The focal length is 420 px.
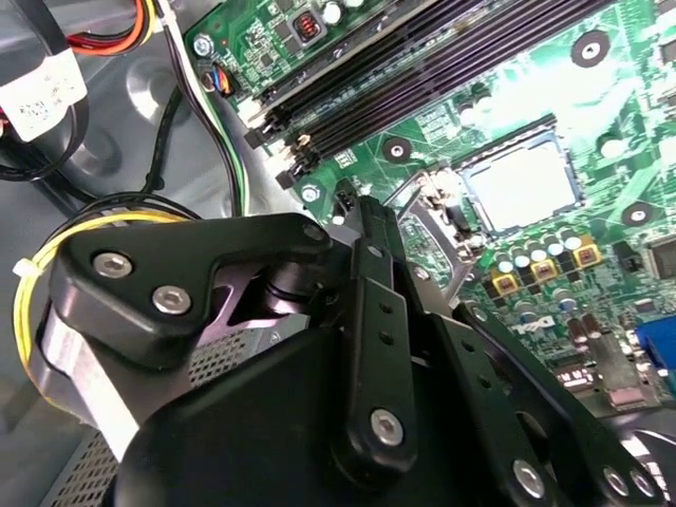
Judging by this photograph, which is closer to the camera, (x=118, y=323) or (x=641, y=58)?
(x=118, y=323)

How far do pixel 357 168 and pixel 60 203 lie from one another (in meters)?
0.155

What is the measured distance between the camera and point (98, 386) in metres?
0.070

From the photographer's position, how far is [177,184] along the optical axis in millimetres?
211

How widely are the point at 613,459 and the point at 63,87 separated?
0.505ft

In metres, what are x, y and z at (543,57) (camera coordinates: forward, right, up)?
(0.147, 0.073, 0.069)

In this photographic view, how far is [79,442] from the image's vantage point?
0.550 feet

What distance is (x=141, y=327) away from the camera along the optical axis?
6.7 centimetres

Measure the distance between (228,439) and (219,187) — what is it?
0.167 metres

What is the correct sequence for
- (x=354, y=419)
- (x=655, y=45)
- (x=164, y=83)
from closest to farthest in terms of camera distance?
(x=354, y=419), (x=655, y=45), (x=164, y=83)

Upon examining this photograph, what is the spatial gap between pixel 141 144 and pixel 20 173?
0.069 m

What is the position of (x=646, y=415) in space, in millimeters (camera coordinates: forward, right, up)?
(173, 129, -69)

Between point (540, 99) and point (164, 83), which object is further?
point (164, 83)

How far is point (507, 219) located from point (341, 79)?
91 mm

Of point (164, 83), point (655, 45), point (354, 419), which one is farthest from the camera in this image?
point (164, 83)

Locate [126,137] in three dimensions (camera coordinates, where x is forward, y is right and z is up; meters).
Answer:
(0.201, -0.102, 0.055)

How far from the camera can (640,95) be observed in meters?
0.150

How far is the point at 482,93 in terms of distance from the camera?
0.157 m

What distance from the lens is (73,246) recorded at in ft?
0.237

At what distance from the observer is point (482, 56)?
0.479 ft

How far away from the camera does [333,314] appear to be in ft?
0.332

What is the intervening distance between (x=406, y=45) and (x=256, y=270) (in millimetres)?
100

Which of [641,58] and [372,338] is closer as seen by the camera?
[372,338]
